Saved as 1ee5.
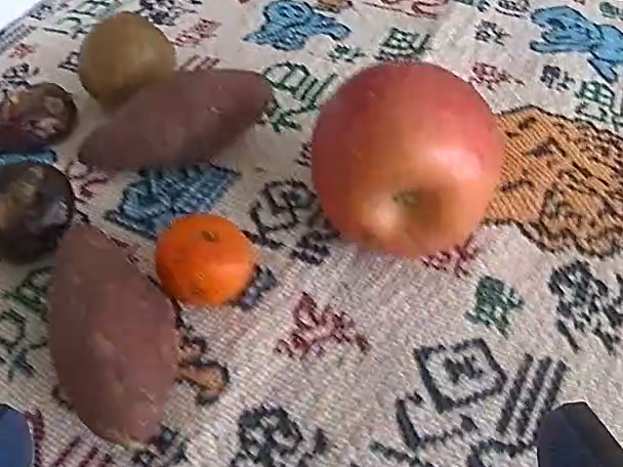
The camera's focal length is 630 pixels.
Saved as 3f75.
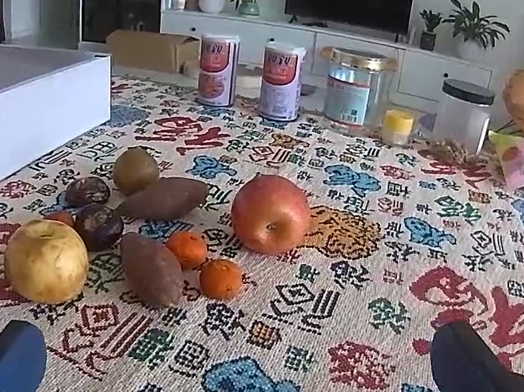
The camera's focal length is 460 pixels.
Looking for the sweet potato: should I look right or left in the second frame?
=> Left.
